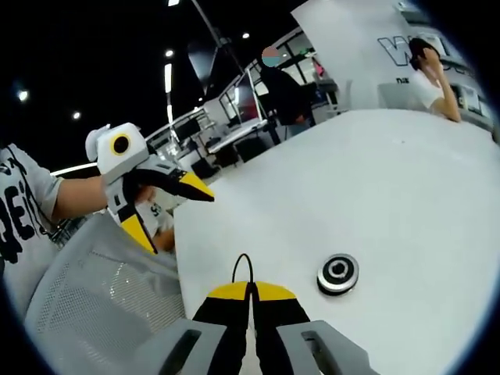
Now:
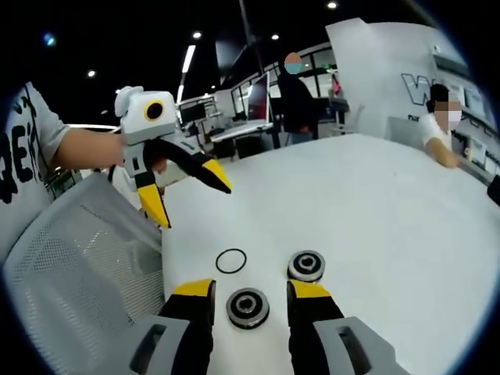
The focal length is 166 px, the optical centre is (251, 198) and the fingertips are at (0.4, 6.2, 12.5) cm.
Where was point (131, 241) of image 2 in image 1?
[146, 275]
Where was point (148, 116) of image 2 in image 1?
[116, 151]
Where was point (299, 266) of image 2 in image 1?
[330, 276]
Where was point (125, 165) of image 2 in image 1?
[109, 203]
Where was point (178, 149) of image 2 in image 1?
[155, 173]
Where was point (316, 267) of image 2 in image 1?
[348, 274]
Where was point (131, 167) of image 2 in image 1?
[114, 204]
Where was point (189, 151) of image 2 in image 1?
[165, 171]
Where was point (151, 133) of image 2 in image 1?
[126, 166]
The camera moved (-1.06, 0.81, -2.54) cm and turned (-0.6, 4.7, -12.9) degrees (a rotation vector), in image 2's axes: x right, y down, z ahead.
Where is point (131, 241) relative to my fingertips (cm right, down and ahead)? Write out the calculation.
Match in image 1: (146, 275)
Lens distortion: too large to triangulate
Depth by eye: about 22.0 cm
Right of the camera: about -20.4 cm
Down from the camera: about 7.4 cm
From the fingertips = (right, down, depth) - fingertips = (-20.4, 7.4, 22.0) - (0.4, 6.2, 12.5) = (-20.8, 1.2, 9.5) cm
Between the fingers? no
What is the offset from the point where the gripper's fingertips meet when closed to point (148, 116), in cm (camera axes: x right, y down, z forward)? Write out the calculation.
Match in image 1: (116, 151)
Lens distortion: too large to triangulate
Depth by eye: about 15.3 cm
Right of the camera: about -12.5 cm
Down from the camera: about -10.0 cm
From the fingertips = (right, down, depth) - fingertips = (-12.5, -10.0, 15.3) - (0.4, 6.2, 12.5) = (-12.9, -16.2, 2.8) cm
Between the fingers? no
